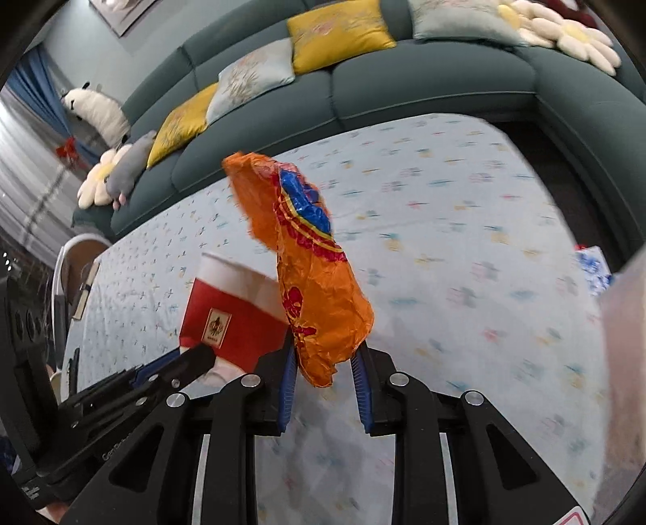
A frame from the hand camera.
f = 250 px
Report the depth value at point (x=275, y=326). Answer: 0.145 m.
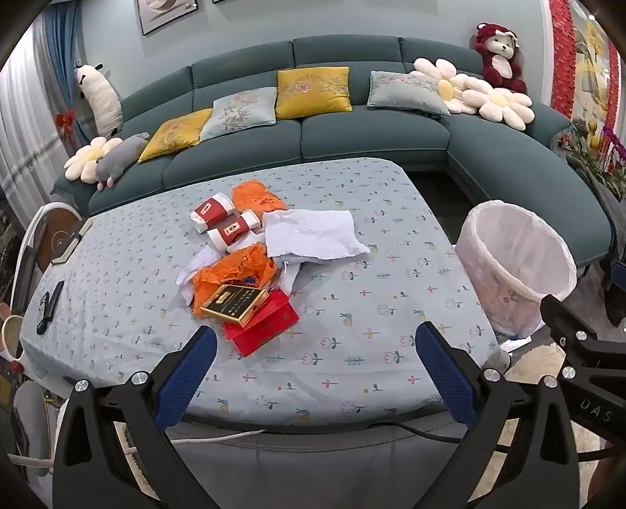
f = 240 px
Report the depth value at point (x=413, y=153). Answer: 0.973 m.
